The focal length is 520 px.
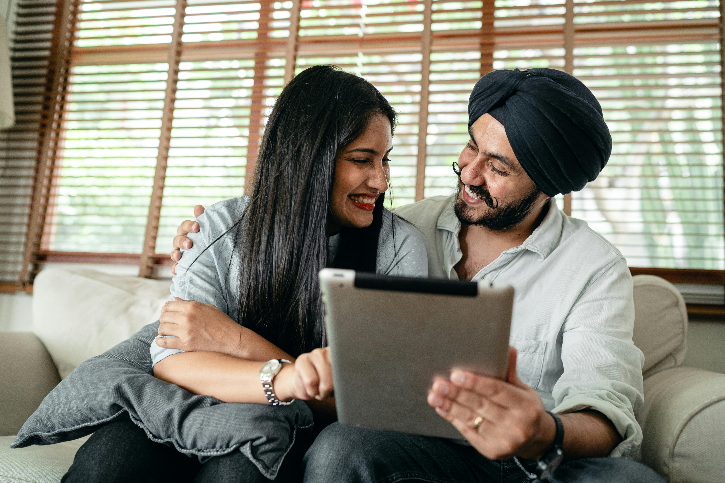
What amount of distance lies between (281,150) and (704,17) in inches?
69.6

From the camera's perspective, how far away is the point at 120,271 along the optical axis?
7.63 ft

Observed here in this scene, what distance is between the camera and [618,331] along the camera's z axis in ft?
3.61

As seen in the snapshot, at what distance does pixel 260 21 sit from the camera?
2.34 metres

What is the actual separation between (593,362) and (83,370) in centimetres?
101

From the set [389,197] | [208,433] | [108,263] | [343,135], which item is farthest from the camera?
[108,263]

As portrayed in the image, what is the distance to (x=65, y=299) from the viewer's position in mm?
1749

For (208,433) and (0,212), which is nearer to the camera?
(208,433)

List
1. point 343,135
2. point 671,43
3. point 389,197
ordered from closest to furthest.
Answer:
point 343,135 < point 389,197 < point 671,43

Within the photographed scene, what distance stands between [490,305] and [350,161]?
0.64 meters

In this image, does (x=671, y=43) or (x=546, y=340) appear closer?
(x=546, y=340)

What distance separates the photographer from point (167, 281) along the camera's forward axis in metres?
2.18

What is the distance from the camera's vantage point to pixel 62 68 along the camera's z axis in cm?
249

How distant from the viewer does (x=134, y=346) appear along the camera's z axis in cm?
114

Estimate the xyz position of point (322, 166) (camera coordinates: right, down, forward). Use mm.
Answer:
(-88, -168, 1166)

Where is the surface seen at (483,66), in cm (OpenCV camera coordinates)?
(50, -72, 214)

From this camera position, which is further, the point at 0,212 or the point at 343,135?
the point at 0,212

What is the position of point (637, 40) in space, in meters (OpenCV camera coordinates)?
(1.05, -0.77, 2.00)

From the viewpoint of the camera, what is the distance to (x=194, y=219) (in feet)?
5.17

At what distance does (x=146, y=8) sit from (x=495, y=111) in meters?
1.93

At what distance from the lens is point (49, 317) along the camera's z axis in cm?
173

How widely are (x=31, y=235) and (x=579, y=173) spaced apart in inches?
91.9

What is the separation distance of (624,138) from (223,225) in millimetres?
1553
